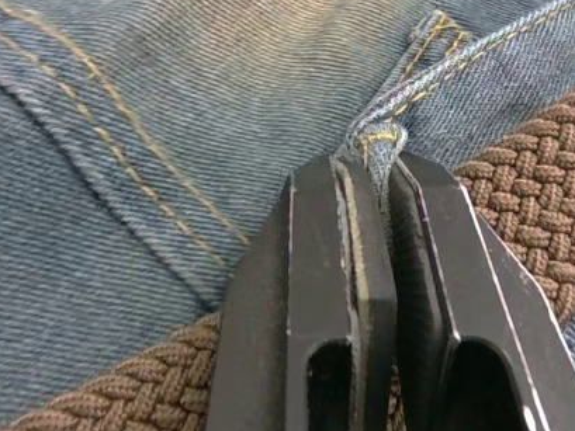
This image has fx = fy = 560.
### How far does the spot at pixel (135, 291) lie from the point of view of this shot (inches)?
3.5

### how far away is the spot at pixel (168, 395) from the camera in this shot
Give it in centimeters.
7.5

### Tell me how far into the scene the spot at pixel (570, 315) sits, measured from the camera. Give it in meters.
0.085

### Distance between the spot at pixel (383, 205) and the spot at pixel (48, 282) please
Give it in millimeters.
52

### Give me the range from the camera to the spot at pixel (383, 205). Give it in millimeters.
82

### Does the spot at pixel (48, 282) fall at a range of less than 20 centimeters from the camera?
Yes

